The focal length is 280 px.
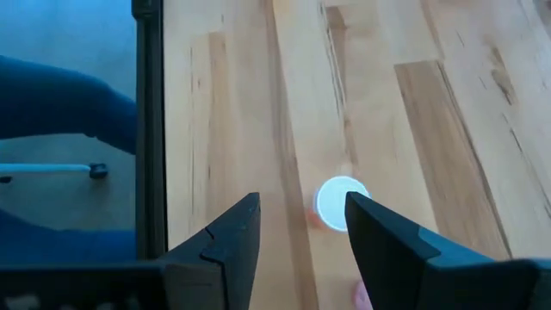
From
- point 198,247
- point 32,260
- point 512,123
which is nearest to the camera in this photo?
point 198,247

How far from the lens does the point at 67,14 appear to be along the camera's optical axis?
1255 mm

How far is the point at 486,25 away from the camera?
232 mm

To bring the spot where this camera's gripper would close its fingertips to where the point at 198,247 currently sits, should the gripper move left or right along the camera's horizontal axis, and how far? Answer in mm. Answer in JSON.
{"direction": "left", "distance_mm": 30}

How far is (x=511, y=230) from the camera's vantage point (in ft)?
0.627

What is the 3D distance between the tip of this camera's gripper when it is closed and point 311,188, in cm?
9.2

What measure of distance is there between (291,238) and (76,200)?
3.666ft

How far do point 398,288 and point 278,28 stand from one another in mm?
219

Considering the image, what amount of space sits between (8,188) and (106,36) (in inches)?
27.99

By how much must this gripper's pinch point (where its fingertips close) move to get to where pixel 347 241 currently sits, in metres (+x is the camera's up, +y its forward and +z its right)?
(-0.040, 0.082, 0.035)

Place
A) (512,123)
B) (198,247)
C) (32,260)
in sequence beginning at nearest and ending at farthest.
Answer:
1. (198,247)
2. (512,123)
3. (32,260)

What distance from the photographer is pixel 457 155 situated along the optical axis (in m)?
0.205

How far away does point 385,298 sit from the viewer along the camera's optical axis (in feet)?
0.247

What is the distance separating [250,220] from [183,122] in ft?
0.507

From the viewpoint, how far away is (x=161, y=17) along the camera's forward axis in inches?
9.46

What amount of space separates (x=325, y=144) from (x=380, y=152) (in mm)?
42

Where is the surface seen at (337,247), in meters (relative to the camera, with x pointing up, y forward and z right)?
(-0.063, 0.190, 0.039)

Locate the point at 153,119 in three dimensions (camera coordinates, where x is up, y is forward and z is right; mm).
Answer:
(29, 215, -99)

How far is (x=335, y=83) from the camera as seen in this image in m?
0.220

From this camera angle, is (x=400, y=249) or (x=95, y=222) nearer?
(x=400, y=249)

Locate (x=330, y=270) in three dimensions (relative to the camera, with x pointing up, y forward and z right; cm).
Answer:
(-7.7, 18.7, 3.3)

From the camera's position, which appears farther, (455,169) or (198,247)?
(455,169)

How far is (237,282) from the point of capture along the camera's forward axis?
71 mm

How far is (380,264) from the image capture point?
77 mm

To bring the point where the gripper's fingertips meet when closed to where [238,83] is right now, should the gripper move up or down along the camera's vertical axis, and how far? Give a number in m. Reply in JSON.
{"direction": "up", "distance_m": 0.076}

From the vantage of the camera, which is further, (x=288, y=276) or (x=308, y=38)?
(x=308, y=38)

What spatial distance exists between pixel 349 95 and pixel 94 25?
1448 millimetres
